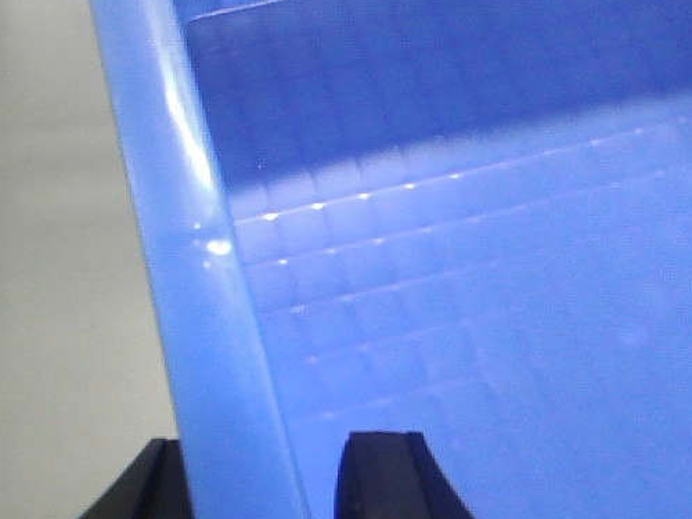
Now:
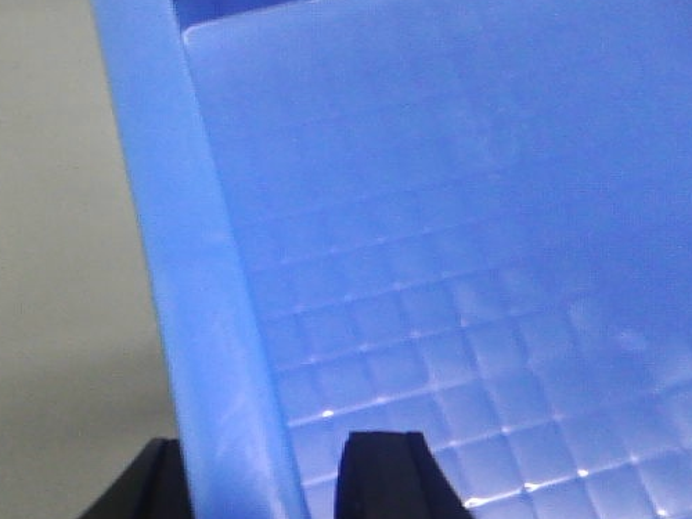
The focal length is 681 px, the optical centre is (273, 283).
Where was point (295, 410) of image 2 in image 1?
[293, 410]
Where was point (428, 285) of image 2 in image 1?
[430, 285]
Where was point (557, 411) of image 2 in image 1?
[560, 412]
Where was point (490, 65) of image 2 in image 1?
[493, 63]
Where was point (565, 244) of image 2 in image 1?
[568, 243]
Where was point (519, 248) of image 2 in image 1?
[522, 247]
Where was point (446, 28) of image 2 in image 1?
[448, 26]
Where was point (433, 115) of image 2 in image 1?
[436, 114]
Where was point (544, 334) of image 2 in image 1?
[547, 334]
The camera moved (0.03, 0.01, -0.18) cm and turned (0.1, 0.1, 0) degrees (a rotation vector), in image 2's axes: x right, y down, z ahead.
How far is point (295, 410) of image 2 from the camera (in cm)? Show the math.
Match in image 1: (293, 410)
Lens distortion: small
With the camera's turn undone = (293, 410) rotated by (-0.1, -0.1, 0) degrees = (292, 411)
Disparity in x = 292 - 295 = -3 px, too small to triangulate
Estimated depth ~ 25.7 cm
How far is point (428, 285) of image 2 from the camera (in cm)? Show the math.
Match in image 1: (430, 285)
Lens distortion: small
With the camera's turn undone = (430, 285) rotated by (-0.1, -0.1, 0) degrees = (429, 286)
Disparity in x = 429 - 428 = 1 px, too small to triangulate
Estimated depth ~ 27.2 cm
